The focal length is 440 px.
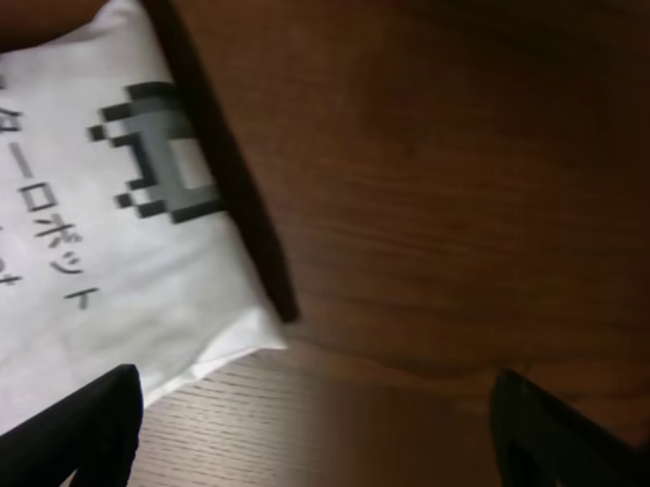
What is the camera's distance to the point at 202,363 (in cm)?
20.7

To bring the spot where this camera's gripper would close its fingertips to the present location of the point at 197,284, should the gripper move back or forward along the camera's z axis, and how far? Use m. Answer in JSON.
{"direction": "forward", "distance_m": 0.106}

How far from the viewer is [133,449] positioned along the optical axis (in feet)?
0.30

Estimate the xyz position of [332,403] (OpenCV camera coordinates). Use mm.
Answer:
(4, 91, 249)

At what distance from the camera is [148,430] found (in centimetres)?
25.0

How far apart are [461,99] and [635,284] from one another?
0.455ft

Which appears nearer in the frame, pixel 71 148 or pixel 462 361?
pixel 71 148

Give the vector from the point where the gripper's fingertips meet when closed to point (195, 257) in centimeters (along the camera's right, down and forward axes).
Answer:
(-5.7, -2.8, 10.5)

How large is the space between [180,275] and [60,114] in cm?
8.6

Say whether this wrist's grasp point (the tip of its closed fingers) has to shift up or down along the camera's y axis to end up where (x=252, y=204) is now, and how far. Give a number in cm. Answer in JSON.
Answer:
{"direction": "up", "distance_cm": 5.4}

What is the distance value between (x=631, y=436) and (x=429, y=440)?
118mm

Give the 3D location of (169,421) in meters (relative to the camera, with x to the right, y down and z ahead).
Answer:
(-0.089, 0.102, 0.249)

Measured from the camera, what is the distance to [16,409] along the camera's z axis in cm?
19.0

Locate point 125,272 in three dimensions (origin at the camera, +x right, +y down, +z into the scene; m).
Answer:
(-0.089, 0.013, 0.193)

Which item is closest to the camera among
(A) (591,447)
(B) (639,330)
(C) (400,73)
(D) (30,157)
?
(A) (591,447)

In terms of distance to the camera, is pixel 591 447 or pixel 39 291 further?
pixel 39 291

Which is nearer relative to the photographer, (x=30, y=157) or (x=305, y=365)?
(x=30, y=157)

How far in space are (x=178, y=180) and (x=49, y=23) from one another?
102 mm

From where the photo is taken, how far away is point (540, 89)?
21.7 cm

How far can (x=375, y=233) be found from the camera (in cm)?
23.0

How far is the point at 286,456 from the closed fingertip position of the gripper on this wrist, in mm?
186

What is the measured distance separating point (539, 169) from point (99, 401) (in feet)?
0.72

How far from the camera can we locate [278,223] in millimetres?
228

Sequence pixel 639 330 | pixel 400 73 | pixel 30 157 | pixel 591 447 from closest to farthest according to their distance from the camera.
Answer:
pixel 591 447
pixel 30 157
pixel 400 73
pixel 639 330

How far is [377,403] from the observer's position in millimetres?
250

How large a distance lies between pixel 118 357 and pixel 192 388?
2.38 inches

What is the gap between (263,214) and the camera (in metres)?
0.23
